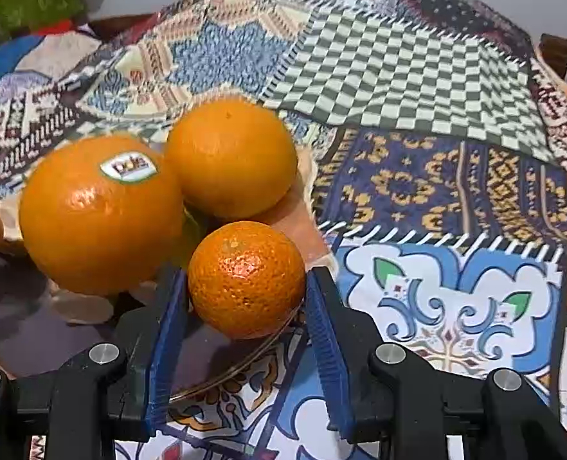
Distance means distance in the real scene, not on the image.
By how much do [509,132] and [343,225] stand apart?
0.604ft

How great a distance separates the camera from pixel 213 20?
1.307ft

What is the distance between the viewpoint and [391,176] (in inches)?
10.23

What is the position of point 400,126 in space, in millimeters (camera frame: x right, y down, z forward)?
(96, -81, 303)

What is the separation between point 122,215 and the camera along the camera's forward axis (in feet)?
0.411

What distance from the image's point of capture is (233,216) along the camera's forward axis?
18.6 cm

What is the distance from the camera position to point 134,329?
8.7 cm

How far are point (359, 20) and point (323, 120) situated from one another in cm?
17.8

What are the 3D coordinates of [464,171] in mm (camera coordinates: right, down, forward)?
(133, -39, 268)

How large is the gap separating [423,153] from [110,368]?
0.261 meters

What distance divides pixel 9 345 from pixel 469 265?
0.767ft

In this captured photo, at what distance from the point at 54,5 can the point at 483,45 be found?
1576 mm

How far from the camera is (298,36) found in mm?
397

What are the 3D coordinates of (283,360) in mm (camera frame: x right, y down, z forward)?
(1, 57, 167)

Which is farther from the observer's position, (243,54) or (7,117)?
(243,54)

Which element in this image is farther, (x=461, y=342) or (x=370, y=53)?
(x=370, y=53)

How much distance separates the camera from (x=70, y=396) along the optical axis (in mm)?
62

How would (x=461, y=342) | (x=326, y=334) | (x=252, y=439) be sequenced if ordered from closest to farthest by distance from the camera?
(x=326, y=334) < (x=252, y=439) < (x=461, y=342)

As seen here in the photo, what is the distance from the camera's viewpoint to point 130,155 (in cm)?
13.5

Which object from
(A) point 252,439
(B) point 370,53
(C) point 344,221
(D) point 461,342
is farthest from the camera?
(B) point 370,53

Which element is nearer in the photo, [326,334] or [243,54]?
[326,334]

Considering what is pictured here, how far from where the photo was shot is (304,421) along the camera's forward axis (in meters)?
0.149

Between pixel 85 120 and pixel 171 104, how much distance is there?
8.4 cm
